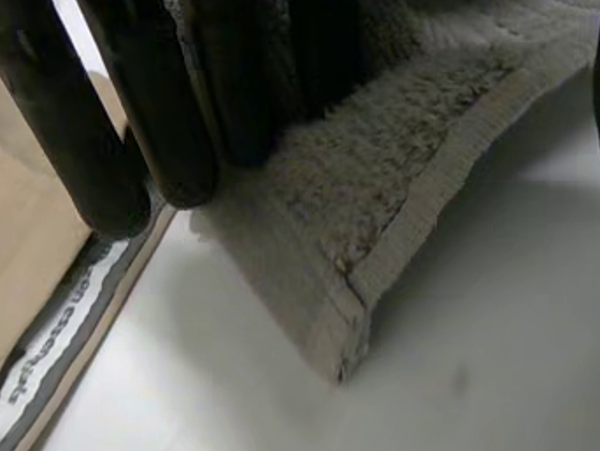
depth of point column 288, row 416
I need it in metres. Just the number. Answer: 0.13
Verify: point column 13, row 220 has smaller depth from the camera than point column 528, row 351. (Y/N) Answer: N.
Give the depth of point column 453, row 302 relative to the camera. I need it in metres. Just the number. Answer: 0.13
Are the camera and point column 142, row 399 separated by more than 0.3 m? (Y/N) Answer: N.
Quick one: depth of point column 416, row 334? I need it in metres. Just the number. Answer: 0.13
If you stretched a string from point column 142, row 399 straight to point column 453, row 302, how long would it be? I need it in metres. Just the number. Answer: 0.08
